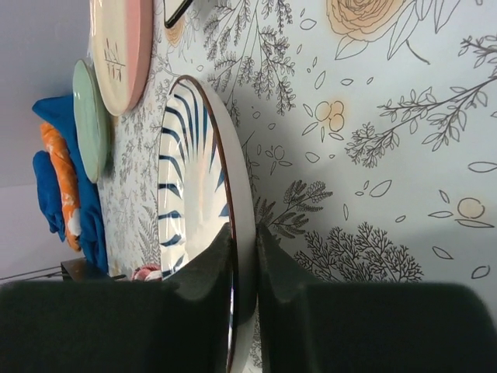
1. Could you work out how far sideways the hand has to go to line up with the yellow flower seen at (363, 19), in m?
Maybe 0.047 m right.
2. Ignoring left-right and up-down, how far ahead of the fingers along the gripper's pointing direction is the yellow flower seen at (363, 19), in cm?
Approximately 4.8 cm.
